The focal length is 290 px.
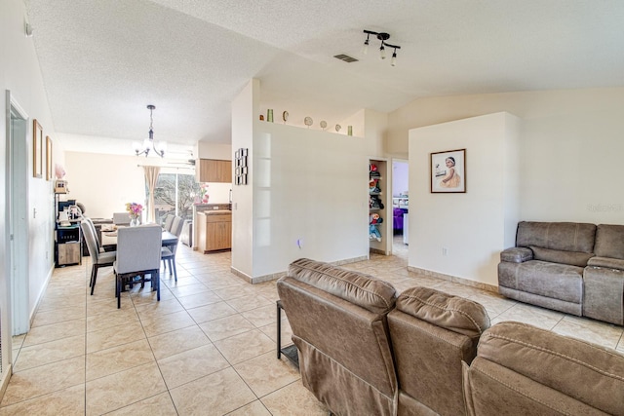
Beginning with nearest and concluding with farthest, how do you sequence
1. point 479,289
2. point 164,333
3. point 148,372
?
point 148,372 → point 164,333 → point 479,289

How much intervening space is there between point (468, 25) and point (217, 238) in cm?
589

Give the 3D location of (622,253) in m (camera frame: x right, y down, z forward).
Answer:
(3.53, 0.52, 3.35)

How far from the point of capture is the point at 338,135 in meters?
5.39

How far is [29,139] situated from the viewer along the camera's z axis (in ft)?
9.87

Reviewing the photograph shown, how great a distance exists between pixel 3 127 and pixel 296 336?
2553 millimetres

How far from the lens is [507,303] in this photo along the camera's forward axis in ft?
11.9

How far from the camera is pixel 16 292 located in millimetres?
2738

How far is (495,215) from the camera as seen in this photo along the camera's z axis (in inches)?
160

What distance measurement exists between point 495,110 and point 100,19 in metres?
5.18

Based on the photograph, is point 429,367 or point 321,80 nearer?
point 429,367

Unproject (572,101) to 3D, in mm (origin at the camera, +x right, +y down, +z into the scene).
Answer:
(3469, -1413, 3920)

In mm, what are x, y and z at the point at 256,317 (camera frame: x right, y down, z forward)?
(-594, 1178, 3180)

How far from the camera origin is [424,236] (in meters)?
4.93

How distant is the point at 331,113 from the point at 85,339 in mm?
5082

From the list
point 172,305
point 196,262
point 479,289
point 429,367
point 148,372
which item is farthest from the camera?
point 196,262

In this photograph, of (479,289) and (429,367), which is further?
(479,289)

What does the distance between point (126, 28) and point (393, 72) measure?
10.7 feet

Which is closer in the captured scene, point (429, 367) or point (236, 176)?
point (429, 367)

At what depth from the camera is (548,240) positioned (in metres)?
3.88

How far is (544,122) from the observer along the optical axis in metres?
4.13

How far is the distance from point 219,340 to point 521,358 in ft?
8.03

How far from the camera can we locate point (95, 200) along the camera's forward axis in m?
8.26
